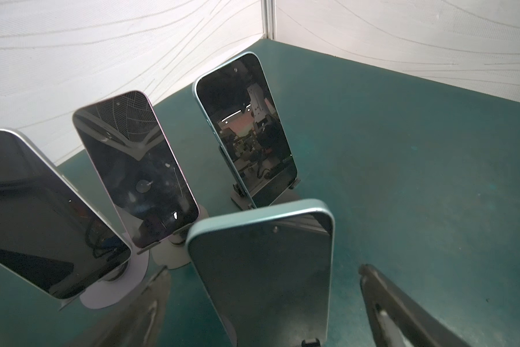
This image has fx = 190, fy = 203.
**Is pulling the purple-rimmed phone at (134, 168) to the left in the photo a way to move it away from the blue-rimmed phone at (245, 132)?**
Yes.

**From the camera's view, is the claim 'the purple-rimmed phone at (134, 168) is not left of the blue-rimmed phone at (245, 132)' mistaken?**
Yes.

